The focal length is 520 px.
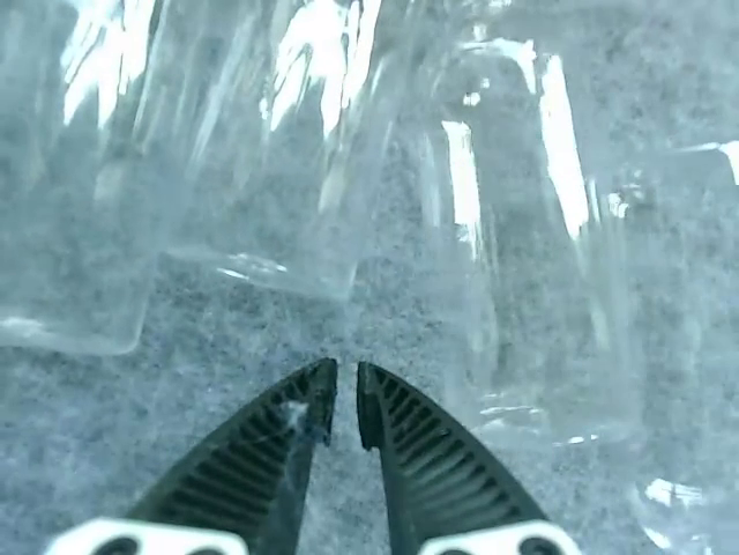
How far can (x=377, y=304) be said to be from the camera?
136mm

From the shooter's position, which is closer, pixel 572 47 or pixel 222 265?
pixel 222 265

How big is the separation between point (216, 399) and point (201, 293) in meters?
0.026

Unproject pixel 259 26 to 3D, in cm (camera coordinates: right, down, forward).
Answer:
(-3.2, -6.6, 13.7)

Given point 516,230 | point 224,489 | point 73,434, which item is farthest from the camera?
point 516,230

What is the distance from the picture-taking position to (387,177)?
140 mm

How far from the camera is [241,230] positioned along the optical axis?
5.20 inches

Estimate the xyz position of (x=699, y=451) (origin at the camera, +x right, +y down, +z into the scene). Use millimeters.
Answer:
(90, 49, 149)

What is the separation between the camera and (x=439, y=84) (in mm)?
144

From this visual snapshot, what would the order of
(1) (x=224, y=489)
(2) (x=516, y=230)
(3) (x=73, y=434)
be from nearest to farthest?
(1) (x=224, y=489)
(3) (x=73, y=434)
(2) (x=516, y=230)

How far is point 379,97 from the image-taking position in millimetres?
141

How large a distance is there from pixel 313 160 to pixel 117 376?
72 mm

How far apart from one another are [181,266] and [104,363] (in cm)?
2.9

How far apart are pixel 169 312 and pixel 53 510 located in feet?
0.169

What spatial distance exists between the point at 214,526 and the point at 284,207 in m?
0.079

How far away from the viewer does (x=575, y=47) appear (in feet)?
0.501

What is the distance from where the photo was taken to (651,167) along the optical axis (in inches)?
6.05

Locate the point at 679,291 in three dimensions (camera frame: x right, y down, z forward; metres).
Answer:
(0.086, 0.004, 0.152)

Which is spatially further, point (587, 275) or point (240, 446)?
point (587, 275)

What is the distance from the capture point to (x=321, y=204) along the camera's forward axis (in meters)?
0.136

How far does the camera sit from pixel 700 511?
147 millimetres

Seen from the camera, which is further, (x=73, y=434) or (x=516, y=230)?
(x=516, y=230)

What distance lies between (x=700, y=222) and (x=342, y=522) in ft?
0.433
